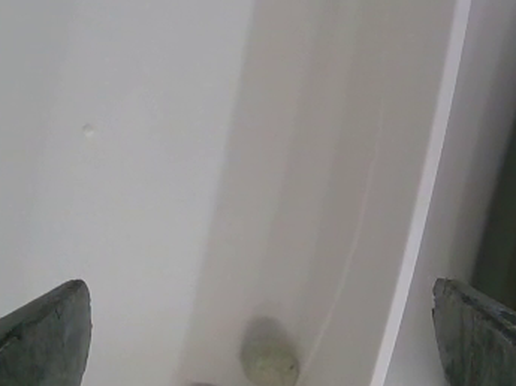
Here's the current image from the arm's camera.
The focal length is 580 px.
Q: Would the NumPy slice img[:, :img.shape[1] // 2] include the part of the white tub at x=156, y=83?
(A) yes (B) no
A: (A)
Q: In an upside-down mirrored copy of this picture, flipped only top to bottom, which half holds the part of the white tub at x=156, y=83: left or right?
(A) left (B) right
A: (A)
